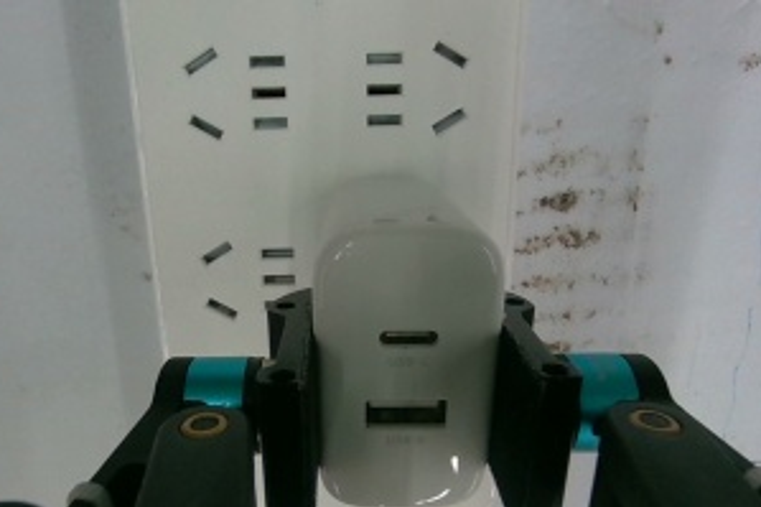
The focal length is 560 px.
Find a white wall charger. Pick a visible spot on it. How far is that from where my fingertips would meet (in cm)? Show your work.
Where the fingertips would meet: pixel (381, 337), depth ≈ 11.2 cm
White wall charger: pixel (408, 291), depth ≈ 8.8 cm
Forward = object depth - fingertip depth = 8.8 - 11.2 = -2.4 cm
Right of the fingertips ≈ 0.2 cm
Down from the fingertips ≈ -0.9 cm
Distance = √(forward² + right² + down²) = √((-2.4)² + 0.2² + (-0.9)²) = 2.6 cm
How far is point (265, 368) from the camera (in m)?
0.084
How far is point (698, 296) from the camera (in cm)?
16.5
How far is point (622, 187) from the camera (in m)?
0.156
